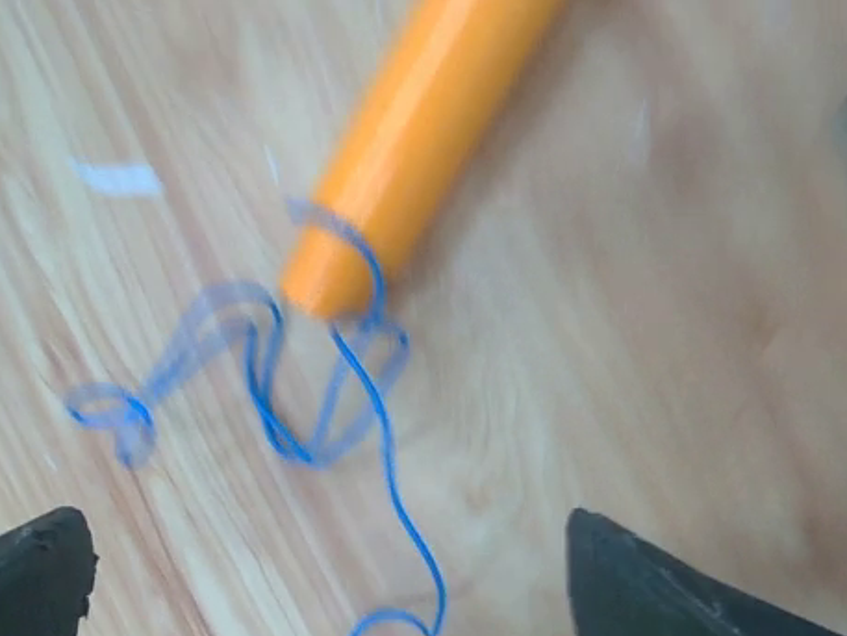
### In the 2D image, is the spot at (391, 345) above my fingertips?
Yes.

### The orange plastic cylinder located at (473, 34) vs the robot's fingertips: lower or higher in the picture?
Higher.

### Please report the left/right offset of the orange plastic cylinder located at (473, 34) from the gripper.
1.4 in to the right.

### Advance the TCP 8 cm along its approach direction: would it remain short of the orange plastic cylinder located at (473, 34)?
Yes.

